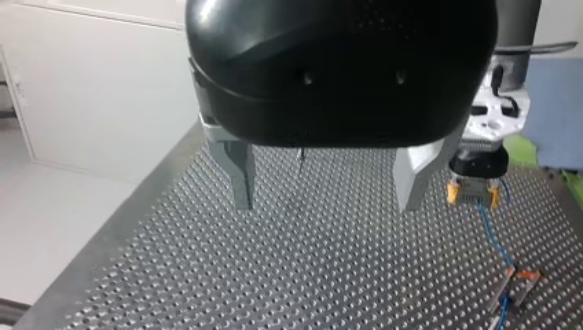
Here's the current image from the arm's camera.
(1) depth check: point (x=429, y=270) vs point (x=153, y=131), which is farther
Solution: point (x=153, y=131)
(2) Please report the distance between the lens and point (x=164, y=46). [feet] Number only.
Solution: 4.9
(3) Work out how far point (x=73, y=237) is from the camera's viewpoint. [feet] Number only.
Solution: 5.1
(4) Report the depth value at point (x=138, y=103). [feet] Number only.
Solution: 5.3
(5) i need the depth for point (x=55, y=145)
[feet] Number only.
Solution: 5.9
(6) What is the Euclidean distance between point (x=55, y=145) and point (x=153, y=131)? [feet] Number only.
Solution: 1.6
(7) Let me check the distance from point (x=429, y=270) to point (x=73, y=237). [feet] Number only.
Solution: 4.6
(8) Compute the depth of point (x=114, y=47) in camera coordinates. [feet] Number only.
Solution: 5.0
